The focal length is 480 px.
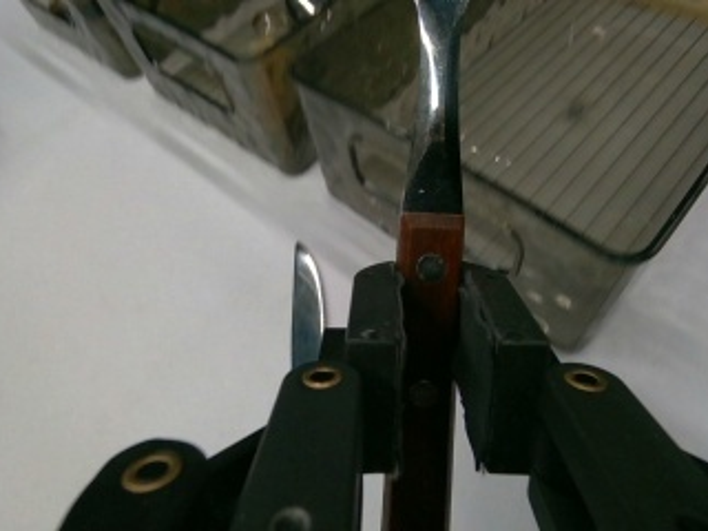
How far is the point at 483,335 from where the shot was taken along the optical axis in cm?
7.5

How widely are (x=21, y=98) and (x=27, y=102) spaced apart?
0.036 ft

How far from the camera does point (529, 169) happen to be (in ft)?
0.815

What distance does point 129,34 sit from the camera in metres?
0.287

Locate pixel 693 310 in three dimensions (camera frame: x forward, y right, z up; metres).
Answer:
(0.194, 0.143, -0.019)

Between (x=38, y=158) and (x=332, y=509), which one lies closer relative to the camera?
(x=332, y=509)

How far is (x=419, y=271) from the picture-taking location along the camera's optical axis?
0.091m

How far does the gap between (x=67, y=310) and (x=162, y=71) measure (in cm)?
15.1

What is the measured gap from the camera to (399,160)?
0.594 ft

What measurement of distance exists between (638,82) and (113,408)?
0.324m

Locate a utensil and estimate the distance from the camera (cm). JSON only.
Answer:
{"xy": [430, 144], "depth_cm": 9.0}

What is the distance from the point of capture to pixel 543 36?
30.3 centimetres

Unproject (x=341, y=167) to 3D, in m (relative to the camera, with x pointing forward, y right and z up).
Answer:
(0.222, -0.005, 0.045)

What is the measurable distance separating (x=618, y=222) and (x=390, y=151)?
0.122 metres

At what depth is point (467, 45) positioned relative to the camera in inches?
11.35

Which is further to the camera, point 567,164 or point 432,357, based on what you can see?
point 567,164

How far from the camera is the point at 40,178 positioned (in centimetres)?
31.5

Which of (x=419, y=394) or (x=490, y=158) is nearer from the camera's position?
(x=419, y=394)
